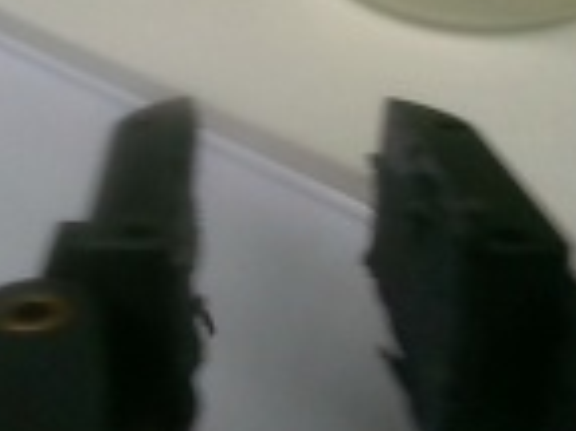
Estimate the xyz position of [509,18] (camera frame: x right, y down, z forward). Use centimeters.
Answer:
(4.3, -3.9, 17.4)

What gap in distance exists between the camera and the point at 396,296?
0.305 ft

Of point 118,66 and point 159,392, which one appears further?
point 118,66

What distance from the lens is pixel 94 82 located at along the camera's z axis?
7.57 inches

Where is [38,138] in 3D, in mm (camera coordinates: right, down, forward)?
(-55, -17, 189)

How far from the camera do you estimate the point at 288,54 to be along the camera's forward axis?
0.179 metres

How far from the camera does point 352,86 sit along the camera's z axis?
0.173 m

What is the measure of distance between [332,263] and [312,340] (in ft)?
0.052

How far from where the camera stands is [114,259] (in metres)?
0.077

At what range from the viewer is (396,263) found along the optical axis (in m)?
0.093

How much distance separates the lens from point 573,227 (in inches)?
6.07

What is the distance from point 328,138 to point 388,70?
20 millimetres

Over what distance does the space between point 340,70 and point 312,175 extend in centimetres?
2.2

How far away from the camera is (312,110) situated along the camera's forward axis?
0.171 meters

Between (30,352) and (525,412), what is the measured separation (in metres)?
0.043

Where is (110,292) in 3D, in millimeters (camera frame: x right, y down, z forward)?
(-16, 7, 77)

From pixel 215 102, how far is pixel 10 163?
0.160 feet

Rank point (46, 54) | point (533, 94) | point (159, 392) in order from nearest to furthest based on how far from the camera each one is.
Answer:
point (159, 392) → point (533, 94) → point (46, 54)

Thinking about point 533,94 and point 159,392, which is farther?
point 533,94

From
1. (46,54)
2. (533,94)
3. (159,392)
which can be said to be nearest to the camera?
(159,392)

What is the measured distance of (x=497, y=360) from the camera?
0.079 m
